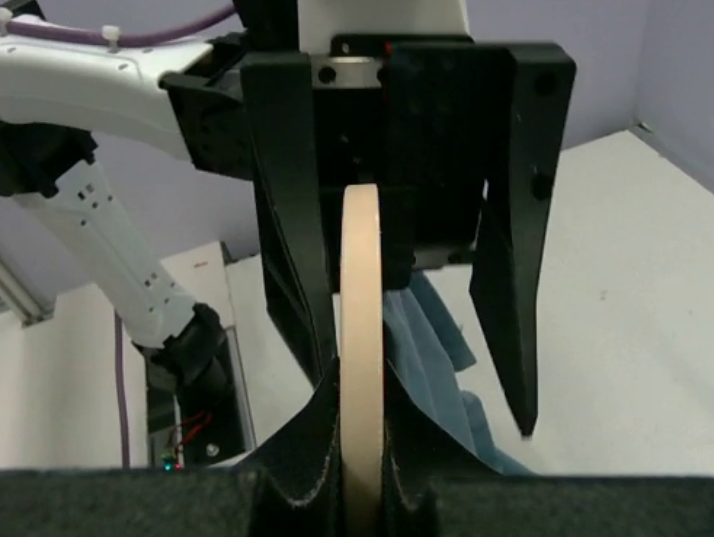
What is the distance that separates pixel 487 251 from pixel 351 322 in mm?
118

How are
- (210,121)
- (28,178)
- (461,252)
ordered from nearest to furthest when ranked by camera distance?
1. (461,252)
2. (210,121)
3. (28,178)

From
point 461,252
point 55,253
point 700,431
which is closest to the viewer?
point 461,252

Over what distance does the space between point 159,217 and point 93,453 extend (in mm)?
354

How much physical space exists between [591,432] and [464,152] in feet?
1.575

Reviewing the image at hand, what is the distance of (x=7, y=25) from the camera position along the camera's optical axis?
0.384m

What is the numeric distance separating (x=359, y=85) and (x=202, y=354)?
19.45 inches

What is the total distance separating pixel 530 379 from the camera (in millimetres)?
182

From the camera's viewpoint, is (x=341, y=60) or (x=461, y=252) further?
(x=461, y=252)

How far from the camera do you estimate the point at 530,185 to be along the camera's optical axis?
7.50 inches

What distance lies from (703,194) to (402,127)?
0.776 meters

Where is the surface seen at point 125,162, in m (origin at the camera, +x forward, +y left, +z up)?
(0.802, 0.320, 0.147)

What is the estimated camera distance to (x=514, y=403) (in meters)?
0.188

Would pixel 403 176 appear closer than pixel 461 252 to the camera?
Yes

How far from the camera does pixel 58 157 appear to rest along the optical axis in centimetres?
46.0

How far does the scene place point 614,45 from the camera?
35.12 inches

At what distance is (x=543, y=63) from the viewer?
0.181m

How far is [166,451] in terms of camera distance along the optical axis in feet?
2.164

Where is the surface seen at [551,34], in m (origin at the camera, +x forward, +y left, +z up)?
(0.851, -0.290, 0.349)

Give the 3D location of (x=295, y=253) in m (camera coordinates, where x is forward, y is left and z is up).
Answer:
(0.180, 0.019, 0.004)

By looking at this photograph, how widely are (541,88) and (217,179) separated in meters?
0.728

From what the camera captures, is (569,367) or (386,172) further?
(569,367)

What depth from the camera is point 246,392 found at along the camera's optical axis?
710 millimetres
